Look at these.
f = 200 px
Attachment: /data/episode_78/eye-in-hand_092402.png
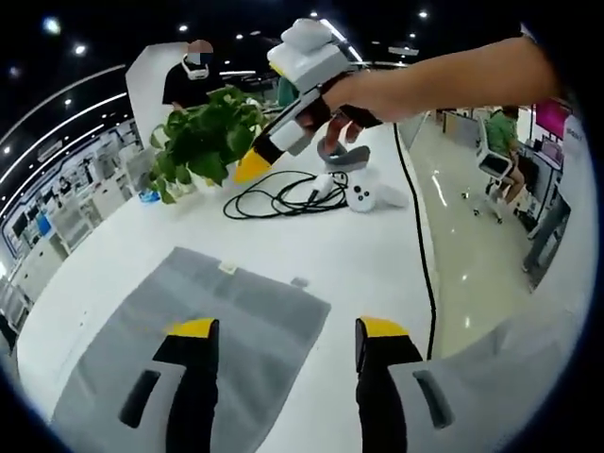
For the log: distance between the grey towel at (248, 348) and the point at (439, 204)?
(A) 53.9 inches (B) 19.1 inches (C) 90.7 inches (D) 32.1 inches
(C) 90.7 inches

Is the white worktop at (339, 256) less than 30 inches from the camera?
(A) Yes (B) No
(A) Yes

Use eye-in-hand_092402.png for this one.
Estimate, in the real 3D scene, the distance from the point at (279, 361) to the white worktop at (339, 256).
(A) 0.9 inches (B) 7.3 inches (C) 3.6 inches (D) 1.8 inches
(B) 7.3 inches

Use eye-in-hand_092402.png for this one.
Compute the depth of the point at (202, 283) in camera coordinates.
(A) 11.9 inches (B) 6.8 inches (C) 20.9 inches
(A) 11.9 inches

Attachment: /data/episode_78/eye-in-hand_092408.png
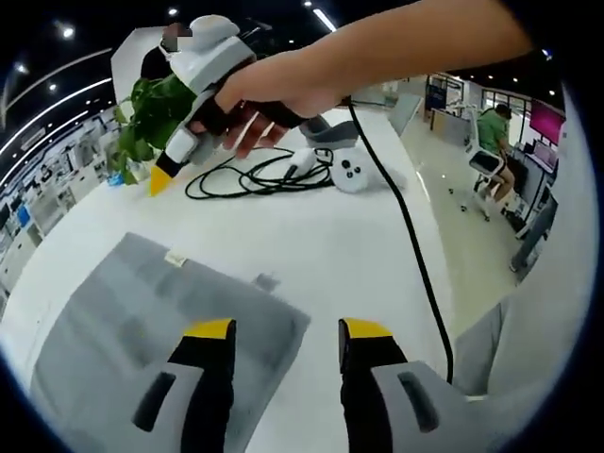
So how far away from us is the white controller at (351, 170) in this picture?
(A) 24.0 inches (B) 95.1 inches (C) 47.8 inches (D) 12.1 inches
(D) 12.1 inches

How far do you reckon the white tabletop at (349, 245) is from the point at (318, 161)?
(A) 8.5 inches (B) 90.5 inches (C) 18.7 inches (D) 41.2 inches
(A) 8.5 inches

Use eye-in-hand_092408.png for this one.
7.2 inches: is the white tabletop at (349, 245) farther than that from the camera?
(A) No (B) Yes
(B) Yes

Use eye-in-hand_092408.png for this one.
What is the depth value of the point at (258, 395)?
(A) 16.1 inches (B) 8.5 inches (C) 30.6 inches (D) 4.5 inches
(D) 4.5 inches

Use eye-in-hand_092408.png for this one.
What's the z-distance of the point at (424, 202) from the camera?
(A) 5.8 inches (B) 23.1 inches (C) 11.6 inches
(C) 11.6 inches

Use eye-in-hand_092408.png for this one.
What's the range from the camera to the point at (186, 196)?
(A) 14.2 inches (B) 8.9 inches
(A) 14.2 inches

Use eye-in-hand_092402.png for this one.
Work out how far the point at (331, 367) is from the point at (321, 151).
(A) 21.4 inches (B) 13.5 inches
(A) 21.4 inches

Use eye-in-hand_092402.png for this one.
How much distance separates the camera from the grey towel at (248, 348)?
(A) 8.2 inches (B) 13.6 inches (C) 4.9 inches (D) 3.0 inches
(A) 8.2 inches

